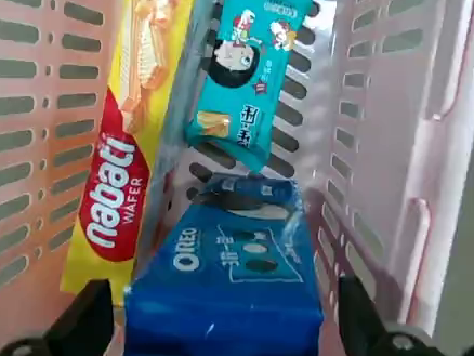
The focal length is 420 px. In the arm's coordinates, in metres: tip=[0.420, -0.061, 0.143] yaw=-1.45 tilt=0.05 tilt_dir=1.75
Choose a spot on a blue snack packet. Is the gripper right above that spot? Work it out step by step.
Blue snack packet: pixel (229, 293)
Where the gripper would land: (228, 283)
Gap right in the image ≈ 0.003 m
Gap up in the image ≈ 0.011 m (as if seen from straight overhead; perspective puts the point's pixel below the landing spot)
Image right, in the arm's axes = (cos(yaw), sin(yaw)) = (cos(-1.45), sin(-1.45)) = (0.121, -0.993)
Image up, in the arm's axes = (-sin(yaw), cos(yaw)) = (0.993, 0.121)
Move = gap right × image right + gap up × image up = 0.003 × (0.121, -0.993) + 0.011 × (0.993, 0.121) = (0.011, -0.002) m
Goal = tip + move = (0.420, -0.061) + (0.011, -0.002) = (0.431, -0.063) m
Length of the move = √(0.011² + (-0.002)²) = 0.011 m
Lined up (within 0.02 m)? 0.011 < 0.02, so yes
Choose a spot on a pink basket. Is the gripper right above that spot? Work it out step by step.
Pink basket: pixel (446, 70)
Where the gripper would land: (228, 283)
Gap right in the image ≈ 0.072 m
Gap up in the image ≈ 0.077 m
Image right, in the arm's axes = (cos(yaw), sin(yaw)) = (cos(-1.45), sin(-1.45)) = (0.121, -0.993)
Image up, in the arm's axes = (-sin(yaw), cos(yaw)) = (0.993, 0.121)
Move = gap right × image right + gap up × image up = 0.072 × (0.121, -0.993) + 0.077 × (0.993, 0.121) = (0.085, -0.062) m
Goal = tip + move = (0.420, -0.061) + (0.085, -0.062) = (0.505, -0.123) m
Length of the move = √(0.085² + (-0.062)²) = 0.105 m
Lined up (within 0.02 m)? 0.105 ≥ 0.02, so no
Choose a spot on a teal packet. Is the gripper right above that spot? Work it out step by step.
Teal packet: pixel (252, 58)
Where the gripper would land: (228, 283)
Gap right in the image ≈ 0.005 m
Gap up in the image ≈ 0.089 m
Image right, in the arm's axes = (cos(yaw), sin(yaw)) = (cos(-1.45), sin(-1.45)) = (0.121, -0.993)
Image up, in the arm's axes = (-sin(yaw), cos(yaw)) = (0.993, 0.121)
Move = gap right × image right + gap up × image up = 0.005 × (0.121, -0.993) + 0.089 × (0.993, 0.121) = (0.089, 0.006) m
Goal = tip + move = (0.420, -0.061) + (0.089, 0.006) = (0.509, -0.055) m
Length of the move = √(0.089² + 0.006²) = 0.089 m
Lined up (within 0.02 m)? 0.089 ≥ 0.02, so no
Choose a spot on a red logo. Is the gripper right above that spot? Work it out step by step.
Red logo: pixel (116, 189)
Where the gripper would land: (228, 283)
Gap right in the image ≈ -0.057 m
Gap up in the image ≈ 0.025 m
Image right, in the arm's axes = (cos(yaw), sin(yaw)) = (cos(-1.45), sin(-1.45)) = (0.121, -0.993)
Image up, in the arm's axes = (-sin(yaw), cos(yaw)) = (0.993, 0.121)
Move = gap right × image right + gap up × image up = -0.057 × (0.121, -0.993) + 0.025 × (0.993, 0.121) = (0.018, 0.060) m
Goal = tip + move = (0.420, -0.061) + (0.018, 0.060) = (0.438, -0.001) m
Length of the move = √(0.018² + 0.060²) = 0.063 m
Lined up (within 0.02 m)? 0.063 ≥ 0.02, so no
